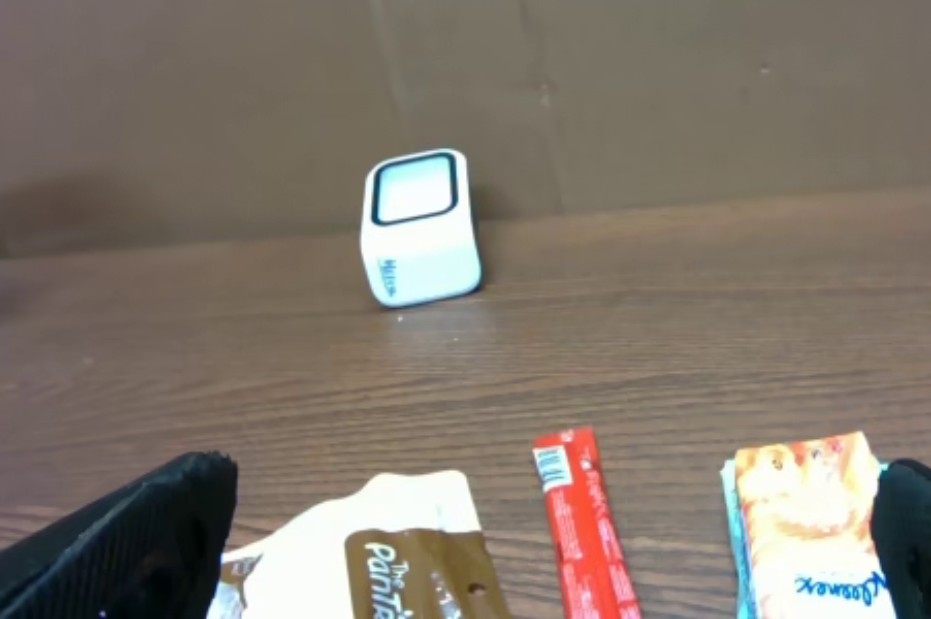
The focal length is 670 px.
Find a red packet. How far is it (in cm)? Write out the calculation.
Position in the image: (591, 560)
Edges: (555, 536), (611, 522)
Size in the image = √((611 - 555)² + (536 - 522)²) = 58 px
True size ≈ 2.6 cm
Depth = focal length · true size / size in the image = 670 · 2.6 / 58 = 30.0 cm
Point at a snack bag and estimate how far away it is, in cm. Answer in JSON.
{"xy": [380, 556], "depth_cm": 28.5}
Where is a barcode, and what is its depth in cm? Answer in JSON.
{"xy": [550, 457], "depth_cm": 34.1}
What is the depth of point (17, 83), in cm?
73.3
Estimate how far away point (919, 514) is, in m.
0.083
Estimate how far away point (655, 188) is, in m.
0.619
